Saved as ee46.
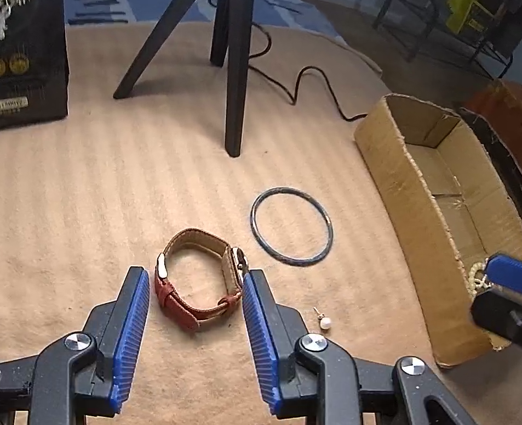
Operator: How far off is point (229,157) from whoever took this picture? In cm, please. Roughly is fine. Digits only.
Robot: 29
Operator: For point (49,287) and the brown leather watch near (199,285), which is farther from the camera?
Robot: brown leather watch near (199,285)
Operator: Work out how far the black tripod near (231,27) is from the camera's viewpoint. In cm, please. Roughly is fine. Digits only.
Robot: 23
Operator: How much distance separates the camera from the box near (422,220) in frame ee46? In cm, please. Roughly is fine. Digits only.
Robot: 26
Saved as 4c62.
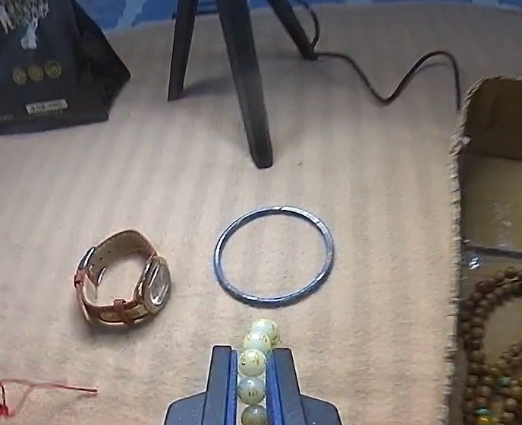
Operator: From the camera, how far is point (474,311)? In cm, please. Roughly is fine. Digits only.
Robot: 22
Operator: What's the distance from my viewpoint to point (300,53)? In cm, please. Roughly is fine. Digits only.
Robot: 40
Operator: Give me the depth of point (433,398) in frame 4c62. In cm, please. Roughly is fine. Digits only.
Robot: 21
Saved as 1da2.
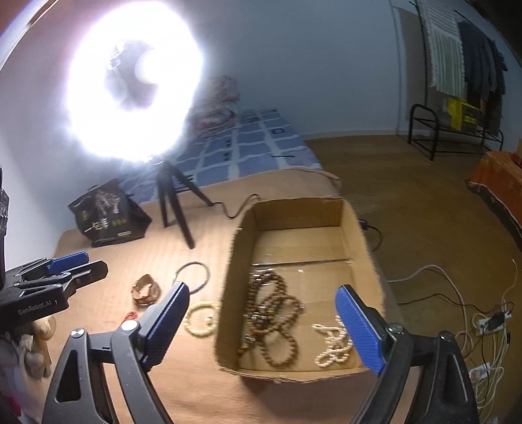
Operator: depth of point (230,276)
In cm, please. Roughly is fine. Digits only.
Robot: 25
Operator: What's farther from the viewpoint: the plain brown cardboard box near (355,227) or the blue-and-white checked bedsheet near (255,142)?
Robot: blue-and-white checked bedsheet
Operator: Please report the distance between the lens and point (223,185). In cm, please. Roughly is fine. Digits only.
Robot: 55
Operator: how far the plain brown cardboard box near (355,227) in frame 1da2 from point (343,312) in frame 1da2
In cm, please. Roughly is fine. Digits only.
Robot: 20
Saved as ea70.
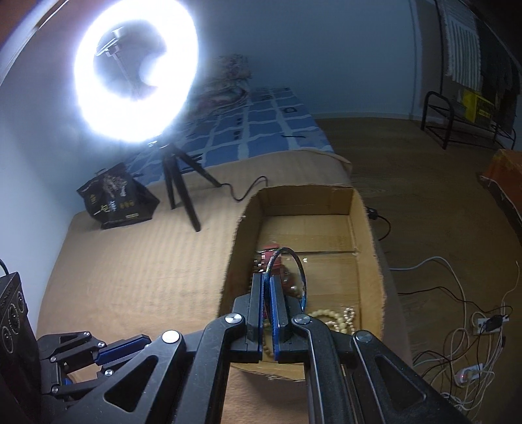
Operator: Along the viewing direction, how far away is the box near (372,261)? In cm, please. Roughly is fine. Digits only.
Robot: 22
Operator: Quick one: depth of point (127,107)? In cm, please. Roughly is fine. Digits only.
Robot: 24
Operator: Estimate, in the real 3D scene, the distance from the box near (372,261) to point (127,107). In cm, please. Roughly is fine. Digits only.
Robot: 44
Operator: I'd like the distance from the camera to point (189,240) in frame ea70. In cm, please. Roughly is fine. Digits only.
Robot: 38
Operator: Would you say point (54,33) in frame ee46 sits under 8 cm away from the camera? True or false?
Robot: False.
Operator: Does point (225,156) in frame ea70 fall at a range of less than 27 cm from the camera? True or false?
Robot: False.
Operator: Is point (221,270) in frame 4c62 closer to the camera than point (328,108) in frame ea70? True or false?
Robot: True.
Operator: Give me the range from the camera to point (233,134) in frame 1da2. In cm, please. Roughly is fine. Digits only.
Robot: 98
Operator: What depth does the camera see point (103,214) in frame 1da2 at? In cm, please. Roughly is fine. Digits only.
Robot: 42
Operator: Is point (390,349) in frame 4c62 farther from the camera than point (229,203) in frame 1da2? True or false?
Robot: False.
